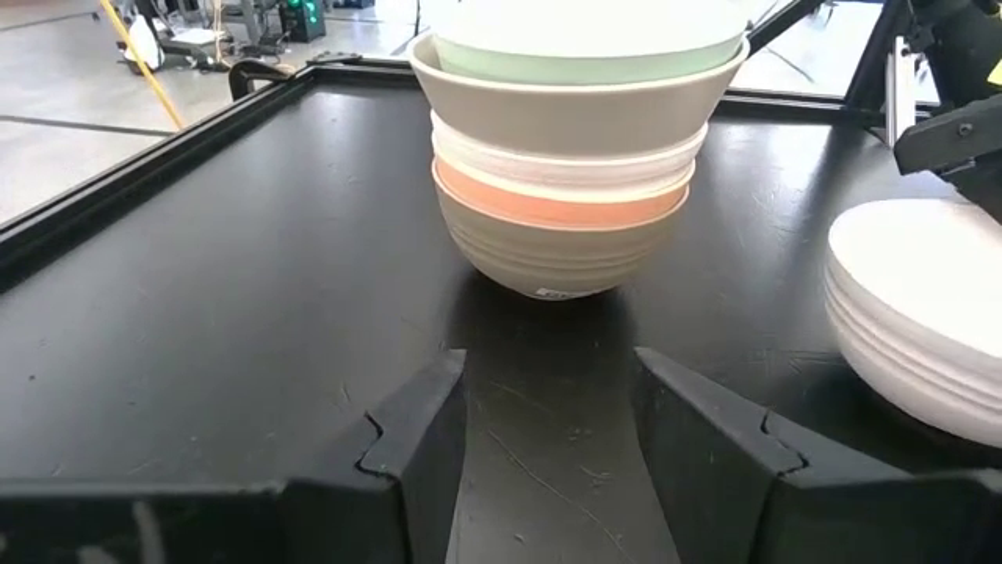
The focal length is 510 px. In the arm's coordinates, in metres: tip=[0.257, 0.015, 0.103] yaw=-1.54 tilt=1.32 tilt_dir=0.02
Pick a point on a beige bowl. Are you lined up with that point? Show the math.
Beige bowl: pixel (603, 122)
Going straight down, the gripper lands: below the picture
Offset right in the picture ≈ 0.030 m
Offset up in the picture ≈ 0.134 m
Picture right, in the arm's axes = (cos(yaw), sin(yaw)) = (cos(-1.54), sin(-1.54)) = (0.031, -1.000)
Picture up, in the arm's axes = (-sin(yaw), cos(yaw)) = (1.000, 0.031)
Move = offset right × picture right + offset up × picture up = 0.030 × (0.031, -1.000) + 0.134 × (1.000, 0.031) = (0.135, -0.026) m
Target = tip + move = (0.257, 0.015) + (0.135, -0.026) = (0.392, -0.011) m
Length of the move = √(0.135² + (-0.026)²) = 0.137 m
Lined up (within 0.02 m)? 0.137 ≥ 0.02, so no
